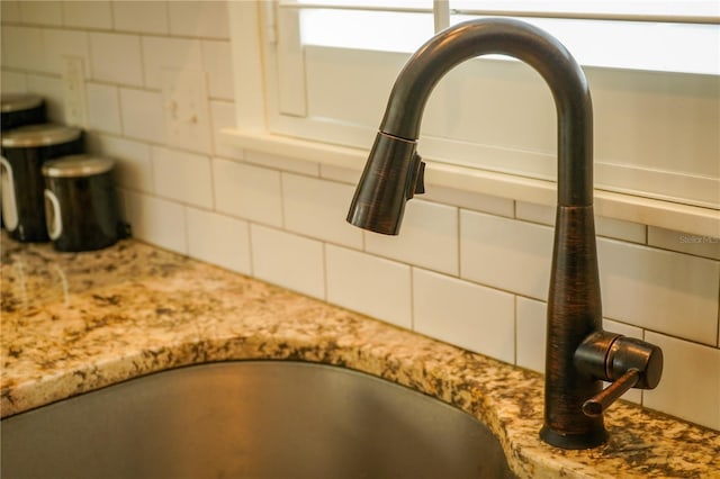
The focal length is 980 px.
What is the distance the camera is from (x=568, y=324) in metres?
1.00

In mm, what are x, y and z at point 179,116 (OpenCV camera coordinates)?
(-311, -212, 1679)

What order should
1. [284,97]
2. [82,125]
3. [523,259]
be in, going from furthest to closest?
1. [82,125]
2. [284,97]
3. [523,259]

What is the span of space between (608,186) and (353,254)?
45 centimetres

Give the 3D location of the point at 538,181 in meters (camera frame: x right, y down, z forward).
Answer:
(0.21, -0.07, 1.15)

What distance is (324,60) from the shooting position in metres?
1.39

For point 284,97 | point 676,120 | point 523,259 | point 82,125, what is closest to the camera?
point 676,120

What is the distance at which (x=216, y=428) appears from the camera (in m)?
1.40

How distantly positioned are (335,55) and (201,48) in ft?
1.03

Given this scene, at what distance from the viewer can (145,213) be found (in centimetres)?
183

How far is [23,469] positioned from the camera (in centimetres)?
129

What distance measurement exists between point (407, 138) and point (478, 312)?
40 centimetres

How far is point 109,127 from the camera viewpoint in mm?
1859

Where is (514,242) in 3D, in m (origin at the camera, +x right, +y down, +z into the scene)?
(0.19, 0.00, 1.21)

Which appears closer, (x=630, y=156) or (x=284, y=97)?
(x=630, y=156)

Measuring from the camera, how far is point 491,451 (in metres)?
1.16

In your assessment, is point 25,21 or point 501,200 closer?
point 501,200

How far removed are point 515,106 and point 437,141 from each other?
5.4 inches

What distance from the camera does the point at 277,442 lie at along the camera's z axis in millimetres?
1392

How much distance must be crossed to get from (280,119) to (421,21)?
333 millimetres

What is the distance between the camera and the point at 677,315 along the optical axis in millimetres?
1067

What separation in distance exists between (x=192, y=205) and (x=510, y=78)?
2.42 ft

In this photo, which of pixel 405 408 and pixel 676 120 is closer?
pixel 676 120
